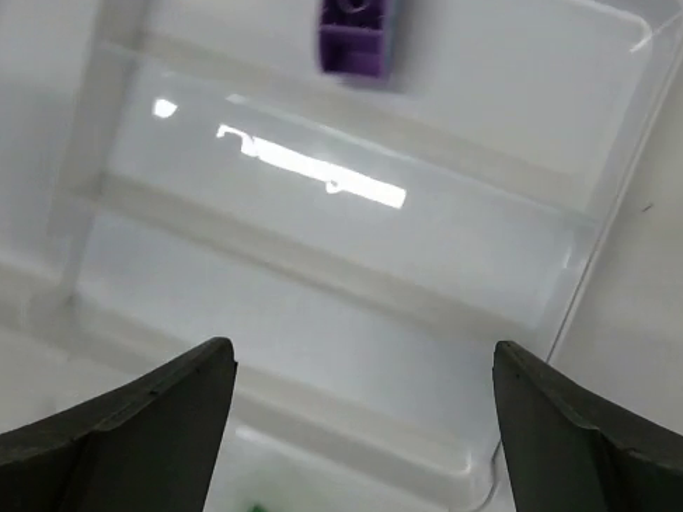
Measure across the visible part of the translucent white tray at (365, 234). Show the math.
Physical size ≈ 29.3 cm
Edges: (94, 40), (591, 261)
Size in pixels = √((591 − 94)² + (261 − 40)²) = 544 px
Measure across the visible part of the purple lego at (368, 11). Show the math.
Physical size ≈ 3.2 cm
Edges: (323, 6), (394, 14)
Size in pixels = √((394 − 323)² + (14 − 6)²) = 71 px
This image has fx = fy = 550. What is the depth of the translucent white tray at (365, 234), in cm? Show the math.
Distance from the camera = focal length × physical size ÷ size in pixels = 550 × 29.3 ÷ 544 = 29.6 cm
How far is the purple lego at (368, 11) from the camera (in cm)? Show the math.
Distance from the camera = focal length × physical size ÷ size in pixels = 550 × 3.2 ÷ 71 = 24.8 cm
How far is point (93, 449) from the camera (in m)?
0.081
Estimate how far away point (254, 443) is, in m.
0.324
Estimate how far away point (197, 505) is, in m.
0.125
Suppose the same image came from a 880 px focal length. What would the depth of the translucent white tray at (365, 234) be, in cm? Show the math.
Distance from the camera = focal length × physical size ÷ size in pixels = 880 × 29.3 ÷ 544 = 47.4 cm
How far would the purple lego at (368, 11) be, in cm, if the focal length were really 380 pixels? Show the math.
Distance from the camera = focal length × physical size ÷ size in pixels = 380 × 3.2 ÷ 71 = 17.1 cm
